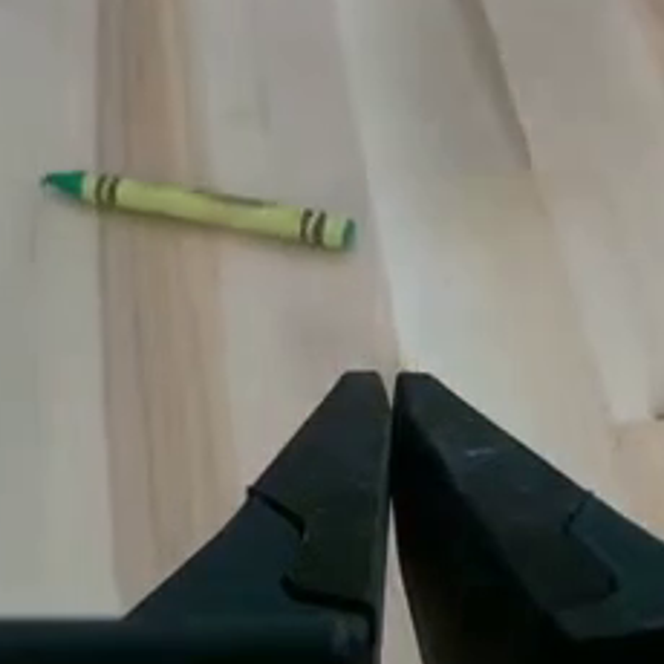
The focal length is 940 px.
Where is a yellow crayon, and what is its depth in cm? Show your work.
Position in the image: (200, 206)
Edge pixels: (44, 177), (353, 236)
Span in pixels = sqrt((353 - 44)^2 + (236 - 177)^2) = 315 px
Real span ≈ 9.3 cm
Distance from the camera = focal length * real span / span in pixels = 940 * 9.3 / 315 = 27.8 cm
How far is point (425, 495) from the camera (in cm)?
8.8
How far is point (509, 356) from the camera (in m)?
0.232
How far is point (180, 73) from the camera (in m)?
0.294
